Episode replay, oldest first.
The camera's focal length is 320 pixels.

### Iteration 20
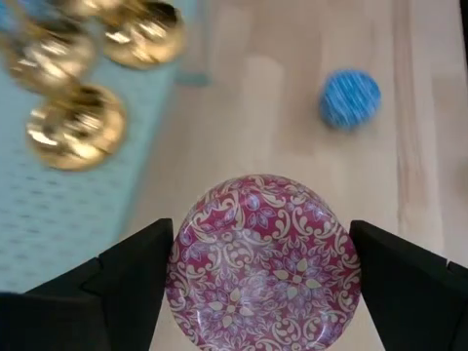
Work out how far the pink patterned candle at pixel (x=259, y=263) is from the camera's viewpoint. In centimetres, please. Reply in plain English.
About 9.6 centimeters from the camera.
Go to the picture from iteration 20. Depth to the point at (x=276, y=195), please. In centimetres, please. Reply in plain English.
9.5 centimeters from the camera.

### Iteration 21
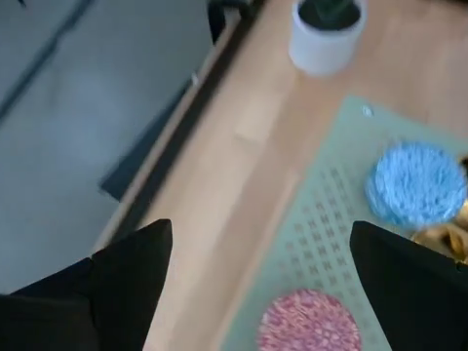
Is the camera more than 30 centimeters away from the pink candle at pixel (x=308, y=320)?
No.
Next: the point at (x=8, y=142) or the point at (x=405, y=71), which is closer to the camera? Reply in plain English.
That would be the point at (x=405, y=71).
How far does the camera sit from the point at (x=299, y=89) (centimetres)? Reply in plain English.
The camera is 46.5 centimeters from the point at (x=299, y=89).

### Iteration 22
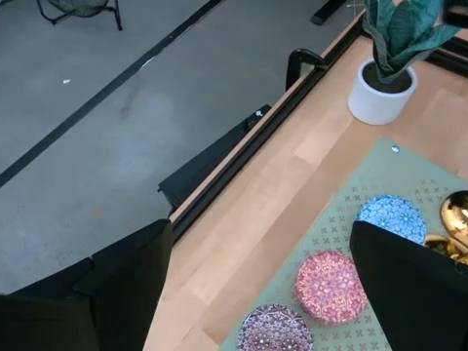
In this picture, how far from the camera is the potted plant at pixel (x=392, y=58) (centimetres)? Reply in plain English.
47.7 centimeters from the camera.
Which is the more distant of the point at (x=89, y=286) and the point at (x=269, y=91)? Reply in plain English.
The point at (x=269, y=91).
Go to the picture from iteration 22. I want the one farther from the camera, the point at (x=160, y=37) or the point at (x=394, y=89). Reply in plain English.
The more distant is the point at (x=160, y=37).

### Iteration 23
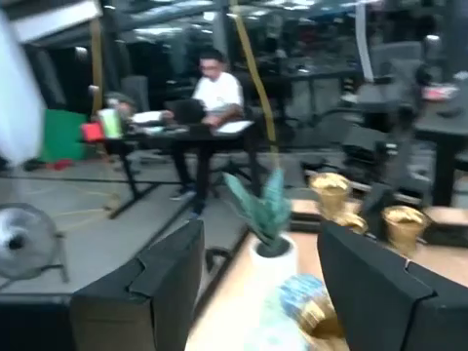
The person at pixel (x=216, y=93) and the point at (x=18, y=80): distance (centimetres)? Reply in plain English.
The distance is about 343.3 centimeters.
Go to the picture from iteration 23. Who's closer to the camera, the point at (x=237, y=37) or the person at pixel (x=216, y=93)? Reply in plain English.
That's the person at pixel (x=216, y=93).
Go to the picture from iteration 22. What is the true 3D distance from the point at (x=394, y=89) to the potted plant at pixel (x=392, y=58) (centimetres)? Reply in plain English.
Around 6.6 centimeters, point to point.
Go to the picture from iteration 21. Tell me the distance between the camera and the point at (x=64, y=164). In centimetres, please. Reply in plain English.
Roughly 141.4 centimeters from the viewpoint.
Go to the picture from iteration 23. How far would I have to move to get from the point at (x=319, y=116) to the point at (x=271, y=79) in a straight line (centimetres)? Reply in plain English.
roughly 73.3 centimeters
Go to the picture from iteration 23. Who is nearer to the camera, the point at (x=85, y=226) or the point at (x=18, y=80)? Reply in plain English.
That's the point at (x=85, y=226).
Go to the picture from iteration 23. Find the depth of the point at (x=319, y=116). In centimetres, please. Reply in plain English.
Around 383.7 centimeters.
